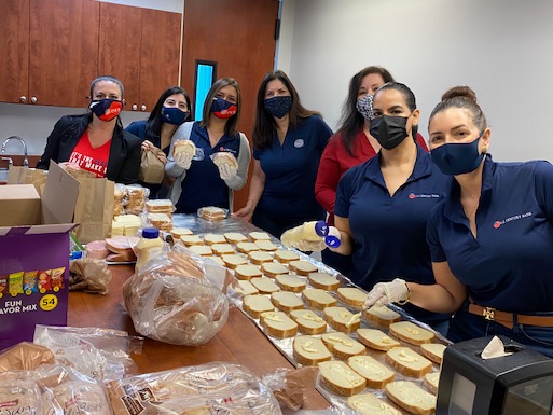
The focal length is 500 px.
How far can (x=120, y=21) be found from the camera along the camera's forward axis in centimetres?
413

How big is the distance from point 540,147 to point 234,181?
76.3 inches

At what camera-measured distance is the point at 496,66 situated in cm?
341

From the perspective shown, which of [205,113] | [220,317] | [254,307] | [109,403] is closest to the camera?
[109,403]

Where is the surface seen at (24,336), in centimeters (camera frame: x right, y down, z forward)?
(-57, 29, 110)

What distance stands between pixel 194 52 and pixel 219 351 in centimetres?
424

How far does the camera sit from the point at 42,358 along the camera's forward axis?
93cm

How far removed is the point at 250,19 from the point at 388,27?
64.1 inches

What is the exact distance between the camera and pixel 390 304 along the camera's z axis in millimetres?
1729

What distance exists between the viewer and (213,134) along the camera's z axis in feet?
10.4

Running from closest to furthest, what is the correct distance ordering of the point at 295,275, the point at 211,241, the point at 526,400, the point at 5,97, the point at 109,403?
the point at 109,403 < the point at 526,400 < the point at 295,275 < the point at 211,241 < the point at 5,97

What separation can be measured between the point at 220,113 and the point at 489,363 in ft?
7.80

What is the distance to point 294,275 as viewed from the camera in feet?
6.44

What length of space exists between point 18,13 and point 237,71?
2.18 metres

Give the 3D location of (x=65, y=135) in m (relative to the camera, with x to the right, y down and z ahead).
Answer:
(-1.18, -0.40, 2.71)

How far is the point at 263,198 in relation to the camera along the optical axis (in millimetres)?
3391

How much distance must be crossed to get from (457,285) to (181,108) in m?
2.19

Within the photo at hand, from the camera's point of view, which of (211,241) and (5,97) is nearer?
(211,241)

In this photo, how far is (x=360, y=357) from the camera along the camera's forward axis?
4.44 ft

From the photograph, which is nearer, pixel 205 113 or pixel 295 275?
pixel 295 275

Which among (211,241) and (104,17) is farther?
(104,17)

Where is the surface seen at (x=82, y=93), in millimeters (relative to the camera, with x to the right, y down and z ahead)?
(-1634, -962, 4095)

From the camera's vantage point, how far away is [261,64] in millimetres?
5359
